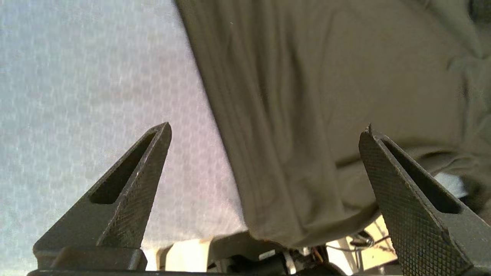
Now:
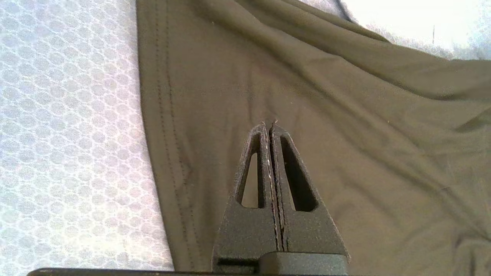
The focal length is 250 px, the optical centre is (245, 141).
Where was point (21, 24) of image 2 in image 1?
out of view
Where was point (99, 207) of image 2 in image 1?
out of view
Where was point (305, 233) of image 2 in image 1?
on the gripper
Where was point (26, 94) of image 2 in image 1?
out of view
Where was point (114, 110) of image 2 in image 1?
out of view
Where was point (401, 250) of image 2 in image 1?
[392, 65]
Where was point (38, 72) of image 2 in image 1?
out of view
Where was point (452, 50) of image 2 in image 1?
out of view
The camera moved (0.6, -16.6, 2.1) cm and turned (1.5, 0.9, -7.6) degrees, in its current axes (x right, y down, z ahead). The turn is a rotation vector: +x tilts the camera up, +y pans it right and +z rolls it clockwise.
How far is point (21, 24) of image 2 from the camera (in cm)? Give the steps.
Same point in image 1: out of view, so can't triangulate
Depth by eye ≈ 13.3 cm
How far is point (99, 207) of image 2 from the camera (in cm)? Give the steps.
Same point in image 1: out of view, so can't triangulate
Depth by eye ≈ 14.9 cm
